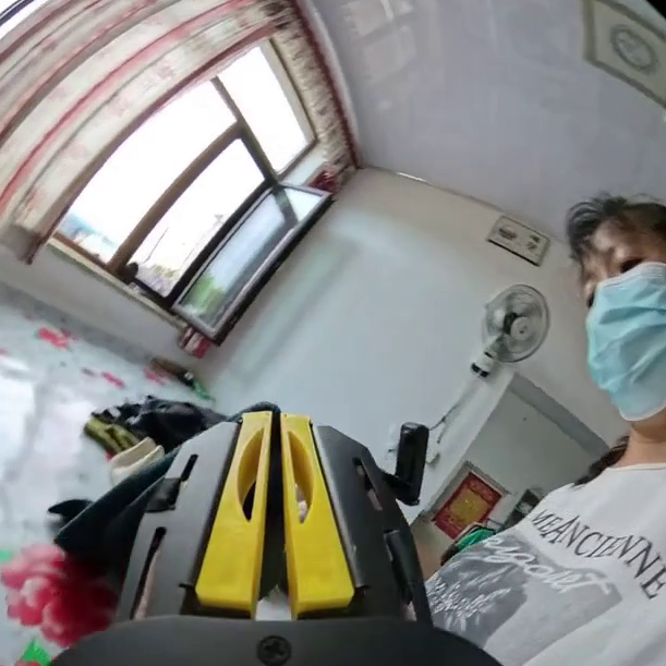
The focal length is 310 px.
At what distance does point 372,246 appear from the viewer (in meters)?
2.938

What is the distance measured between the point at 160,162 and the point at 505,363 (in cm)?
311.2

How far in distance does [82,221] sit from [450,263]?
299.2 centimetres

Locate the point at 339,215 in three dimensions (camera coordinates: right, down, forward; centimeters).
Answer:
(9.3, -122.4, 316.2)

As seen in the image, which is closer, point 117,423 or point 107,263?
point 117,423

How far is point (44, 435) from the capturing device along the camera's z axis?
0.618 m

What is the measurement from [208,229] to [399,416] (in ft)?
7.811

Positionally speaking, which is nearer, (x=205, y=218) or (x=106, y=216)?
(x=106, y=216)

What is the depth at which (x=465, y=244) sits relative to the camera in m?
2.779

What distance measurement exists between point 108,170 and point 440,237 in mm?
2800

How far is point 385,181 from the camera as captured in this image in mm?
3274

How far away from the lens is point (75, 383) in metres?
1.061

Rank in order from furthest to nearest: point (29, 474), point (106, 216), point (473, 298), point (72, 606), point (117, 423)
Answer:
point (473, 298) > point (106, 216) > point (117, 423) > point (29, 474) > point (72, 606)

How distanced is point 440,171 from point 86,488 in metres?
3.593

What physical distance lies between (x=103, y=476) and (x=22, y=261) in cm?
159.1

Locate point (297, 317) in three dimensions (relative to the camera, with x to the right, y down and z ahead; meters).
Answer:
(-0.320, -0.143, 2.795)

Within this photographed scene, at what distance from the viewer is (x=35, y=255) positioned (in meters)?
1.278

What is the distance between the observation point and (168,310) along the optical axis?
2.573 m

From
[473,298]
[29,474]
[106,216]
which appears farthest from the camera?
[473,298]

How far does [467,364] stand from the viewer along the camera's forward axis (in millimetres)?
2348

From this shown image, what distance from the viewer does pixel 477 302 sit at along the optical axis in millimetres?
2533

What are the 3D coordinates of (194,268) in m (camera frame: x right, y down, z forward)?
(-1.271, -0.659, 2.732)

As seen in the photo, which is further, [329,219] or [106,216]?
[329,219]
